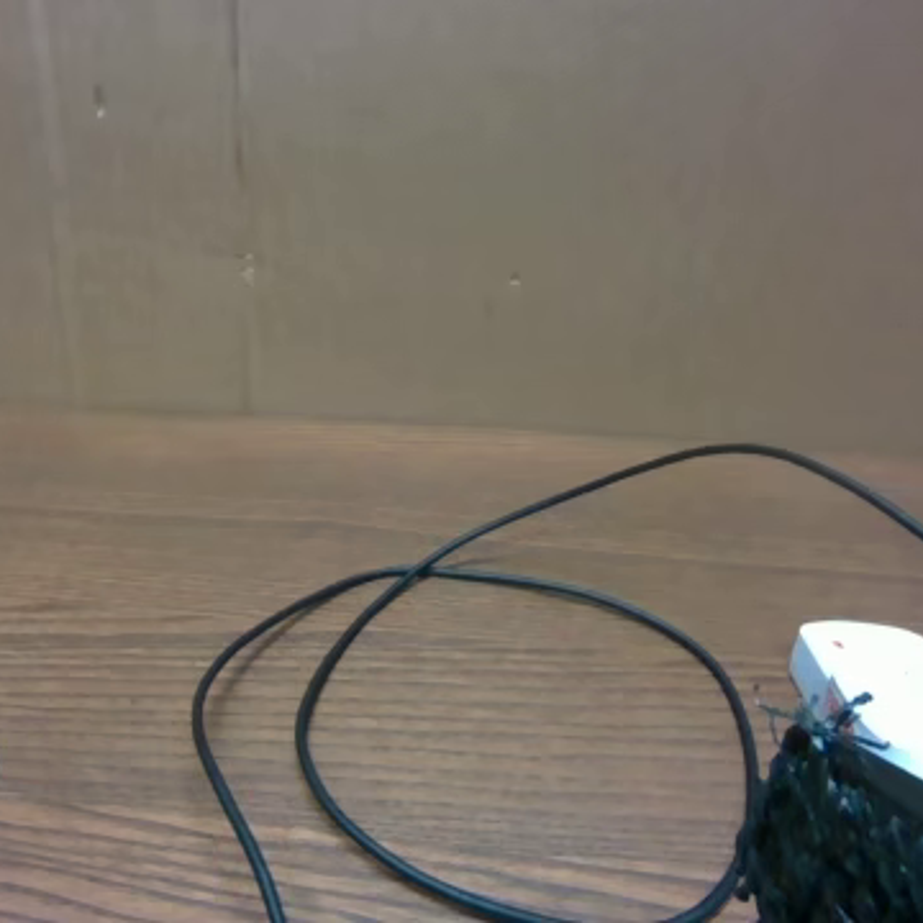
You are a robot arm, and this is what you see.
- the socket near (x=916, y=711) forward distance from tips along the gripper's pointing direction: 154 mm
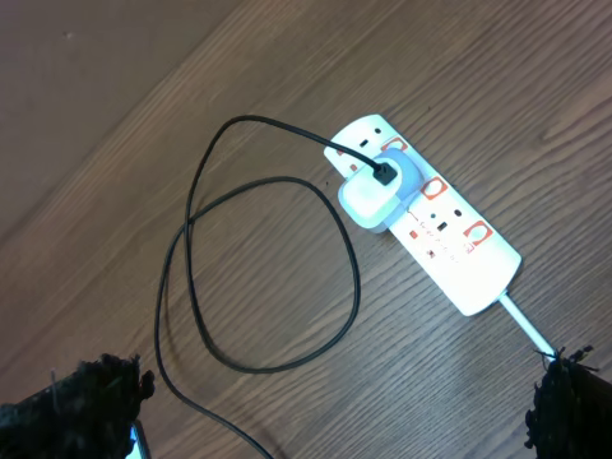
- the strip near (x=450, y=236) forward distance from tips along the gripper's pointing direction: 239 mm
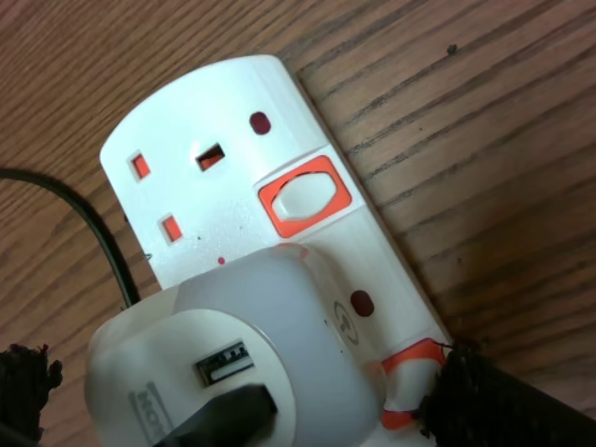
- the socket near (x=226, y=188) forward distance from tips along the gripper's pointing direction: 35 mm
